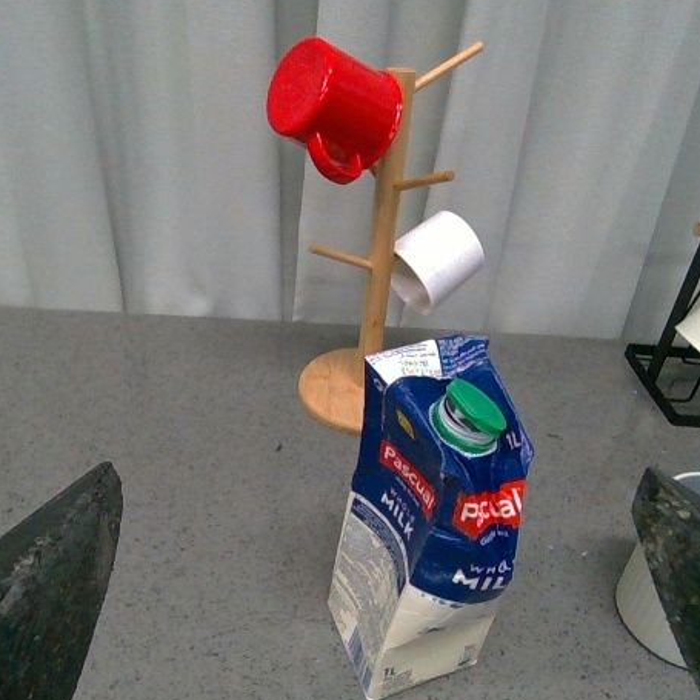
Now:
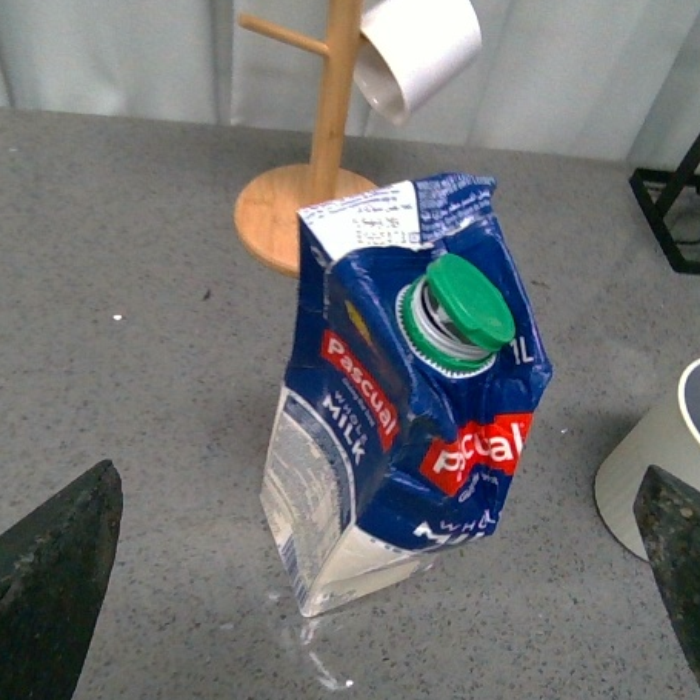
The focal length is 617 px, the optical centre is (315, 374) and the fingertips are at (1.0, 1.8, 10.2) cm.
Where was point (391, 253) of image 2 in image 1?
[424, 380]
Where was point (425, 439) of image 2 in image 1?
[453, 498]
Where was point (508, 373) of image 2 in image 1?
[506, 455]
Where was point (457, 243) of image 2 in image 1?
[466, 375]
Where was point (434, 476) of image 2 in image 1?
[462, 525]
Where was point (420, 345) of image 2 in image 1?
[446, 435]
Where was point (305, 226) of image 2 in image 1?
[369, 366]
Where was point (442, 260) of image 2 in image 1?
[455, 382]
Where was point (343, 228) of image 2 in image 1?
[393, 366]
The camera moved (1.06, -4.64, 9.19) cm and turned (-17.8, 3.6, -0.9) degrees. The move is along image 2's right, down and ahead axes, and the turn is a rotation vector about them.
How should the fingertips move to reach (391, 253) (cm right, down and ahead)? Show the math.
Same point in image 1: (424, 380)
Lens distortion: small
With the camera's turn undone = (424, 380) rotated by (17.8, -3.6, 0.9) degrees = (390, 185)
Disparity in y = 185 − 253 = -68 px
Pixels from centre = 185 − 374 = -189 px
Depth = (focal length × move down − pixels from centre × move ahead) / disparity = (617 × (-4.64) − (-189) × 9.19) / (-68) = (-2862.88 − (-1736.91)) / (-68) = -1125.97 / (-68) = 16.6 cm
Right of the camera = (x − centre x) × depth / focal length = (391 − 315) × 16.6 / 617 = 2.0 cm
Down from the camera = (y − centre y) × depth / focal length = (253 − 374) × 16.6 / 617 = -3.3 cm
Offset = (right, down, depth) − fingertips = (2.0, -3.3, 16.6) − (1.0, 1.8, 10.2) = (1.0, -5.1, 6.4) cm
Would closing now pinch that exact spot? no
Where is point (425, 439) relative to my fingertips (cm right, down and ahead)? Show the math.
Same point in image 1: (453, 498)
Lens distortion: small
With the camera's turn undone = (453, 498) rotated by (17.8, -3.6, 0.9) degrees = (411, 306)
Disparity in y = 306 − 439 = -133 px
Pixels from centre = 306 − 374 = -68 px
Depth = (focal length × move down − pixels from centre × move ahead) / disparity = (617 × (-4.64) − (-68) × 9.19) / (-133) = (-2862.88 − (-624.92)) / (-133) = -2237.96 / (-133) = 16.8 cm
Right of the camera = (x − centre x) × depth / focal length = (425 − 315) × 16.8 / 617 = 3.0 cm
Down from the camera = (y − centre y) × depth / focal length = (439 − 374) × 16.8 / 617 = 1.8 cm
Offset = (right, down, depth) − fingertips = (3.0, 1.8, 16.8) − (1.0, 1.8, 10.2) = (2.0, 0.0, 6.6) cm
Would closing now pinch that exact spot? no
